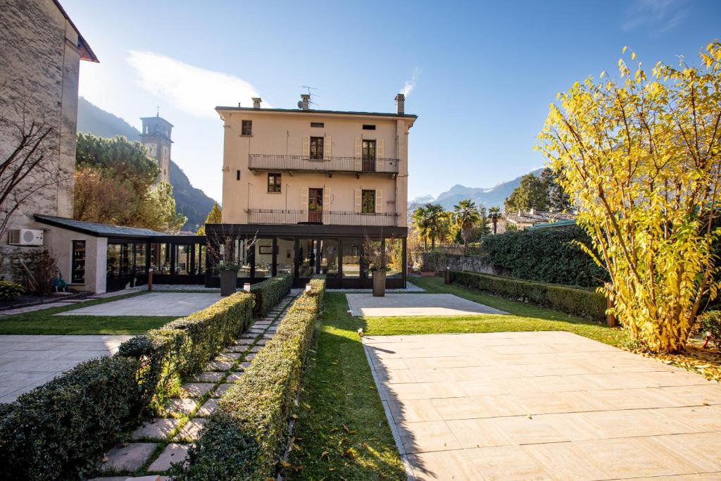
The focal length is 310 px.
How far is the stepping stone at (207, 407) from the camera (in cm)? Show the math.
Edge pixels: (216, 399), (199, 416)
True size ≈ 29.2 cm
Size in the image = √((216 - 199)² + (416 - 399)²) = 24 px
Distance = focal length × true size / size in the image = 310 × 29.2 / 24 = 377.2 cm
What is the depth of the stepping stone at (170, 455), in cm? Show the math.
Edge pixels: (147, 471), (188, 445)
True size ≈ 44.9 cm
Size in the image = √((188 - 147)² + (471 - 445)²) = 49 px
Distance = focal length × true size / size in the image = 310 × 44.9 / 49 = 284.1 cm
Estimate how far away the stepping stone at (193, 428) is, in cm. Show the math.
Edge pixels: (176, 437), (205, 419)
True size ≈ 36.3 cm
Size in the image = √((205 - 176)² + (437 - 419)²) = 34 px
Distance = focal length × true size / size in the image = 310 × 36.3 / 34 = 331.0 cm
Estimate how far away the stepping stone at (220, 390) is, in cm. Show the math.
Edge pixels: (211, 397), (231, 384)
True size ≈ 32.8 cm
Size in the image = √((231 - 211)² + (397 - 384)²) = 24 px
Distance = focal length × true size / size in the image = 310 × 32.8 / 24 = 423.7 cm
